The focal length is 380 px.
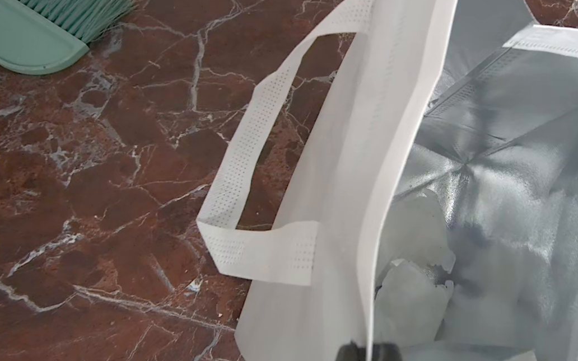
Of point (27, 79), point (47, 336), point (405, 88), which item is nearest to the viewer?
point (405, 88)

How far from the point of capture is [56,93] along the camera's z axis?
39.0cm

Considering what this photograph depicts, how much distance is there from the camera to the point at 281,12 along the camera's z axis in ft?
1.382

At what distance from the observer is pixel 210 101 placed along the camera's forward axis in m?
0.397

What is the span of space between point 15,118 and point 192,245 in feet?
0.601

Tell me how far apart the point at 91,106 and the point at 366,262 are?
36.1cm

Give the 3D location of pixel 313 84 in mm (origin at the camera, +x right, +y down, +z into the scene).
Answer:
(30, -98, 408)

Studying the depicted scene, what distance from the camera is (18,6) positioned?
0.392 metres

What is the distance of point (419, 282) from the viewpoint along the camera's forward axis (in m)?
0.331

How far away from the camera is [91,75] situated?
1.296 ft

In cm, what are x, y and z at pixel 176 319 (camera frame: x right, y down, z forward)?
(-9.0, 11.0, 36.0)

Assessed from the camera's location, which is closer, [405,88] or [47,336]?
[405,88]

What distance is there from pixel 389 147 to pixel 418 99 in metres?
0.015

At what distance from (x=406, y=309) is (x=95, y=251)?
27.2 centimetres

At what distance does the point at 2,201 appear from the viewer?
0.371 metres

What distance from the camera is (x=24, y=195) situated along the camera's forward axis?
1.221ft

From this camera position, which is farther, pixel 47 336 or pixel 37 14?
pixel 37 14

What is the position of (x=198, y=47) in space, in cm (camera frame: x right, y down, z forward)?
(-8.8, -12.9, 40.7)

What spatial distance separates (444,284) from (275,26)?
1.011ft

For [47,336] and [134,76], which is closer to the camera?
[47,336]

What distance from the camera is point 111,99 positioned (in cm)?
39.1

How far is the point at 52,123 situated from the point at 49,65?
0.162 ft

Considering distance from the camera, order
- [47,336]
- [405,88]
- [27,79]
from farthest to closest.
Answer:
[27,79], [47,336], [405,88]
